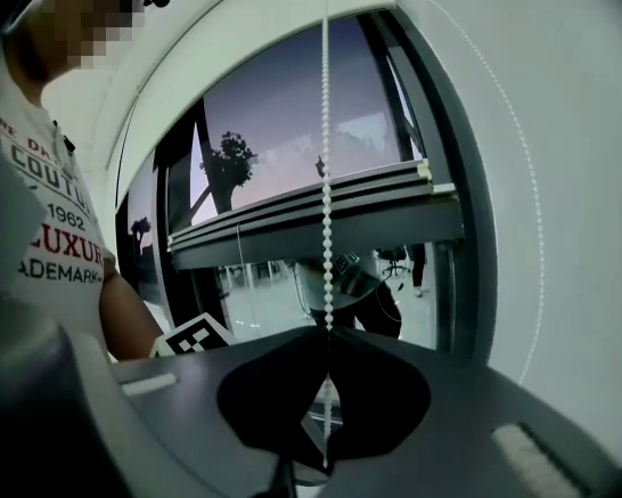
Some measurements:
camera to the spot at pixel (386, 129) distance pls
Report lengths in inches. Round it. 10 inches.
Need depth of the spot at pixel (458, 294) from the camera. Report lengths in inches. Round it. 10 inches.
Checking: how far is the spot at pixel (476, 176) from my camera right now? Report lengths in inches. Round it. 6 inches.
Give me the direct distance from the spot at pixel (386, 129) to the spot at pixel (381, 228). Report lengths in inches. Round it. 7 inches.
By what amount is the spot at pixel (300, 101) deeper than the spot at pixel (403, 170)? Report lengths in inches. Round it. 4 inches.
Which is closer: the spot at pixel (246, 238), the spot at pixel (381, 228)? The spot at pixel (381, 228).
